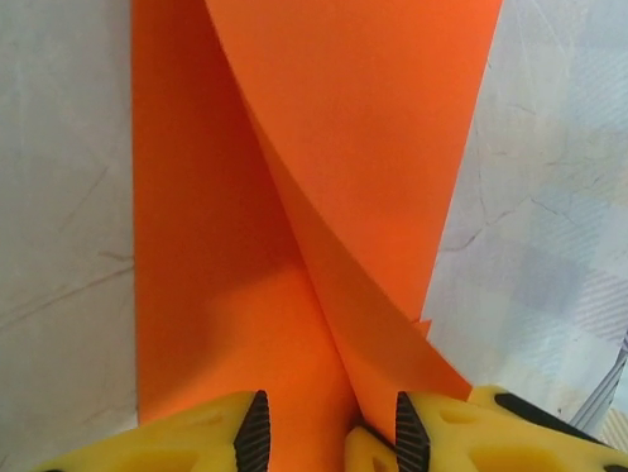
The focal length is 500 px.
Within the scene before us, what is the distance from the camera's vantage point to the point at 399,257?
14.3 centimetres

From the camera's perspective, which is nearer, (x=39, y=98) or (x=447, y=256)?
(x=39, y=98)

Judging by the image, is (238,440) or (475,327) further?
(475,327)

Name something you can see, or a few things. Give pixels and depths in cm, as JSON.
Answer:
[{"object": "paper", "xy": [223, 241], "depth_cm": 9.6}]

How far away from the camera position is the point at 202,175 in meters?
0.089

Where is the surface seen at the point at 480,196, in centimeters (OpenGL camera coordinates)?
(5.8, 1.4, -17.2)

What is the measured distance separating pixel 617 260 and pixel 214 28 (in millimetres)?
396

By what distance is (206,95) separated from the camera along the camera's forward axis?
8.4 cm

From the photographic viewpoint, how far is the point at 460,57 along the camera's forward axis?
0.433ft

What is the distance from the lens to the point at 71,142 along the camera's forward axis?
0.071 meters

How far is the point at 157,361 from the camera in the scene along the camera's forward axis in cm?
9.4

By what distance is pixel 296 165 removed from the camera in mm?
104

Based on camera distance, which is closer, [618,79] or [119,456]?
[119,456]

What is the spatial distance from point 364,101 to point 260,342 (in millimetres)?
59

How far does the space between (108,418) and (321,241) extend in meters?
0.054

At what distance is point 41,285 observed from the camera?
75 millimetres

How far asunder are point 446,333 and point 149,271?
0.131m

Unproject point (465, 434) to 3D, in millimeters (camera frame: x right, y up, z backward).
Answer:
(22, -29, -71)
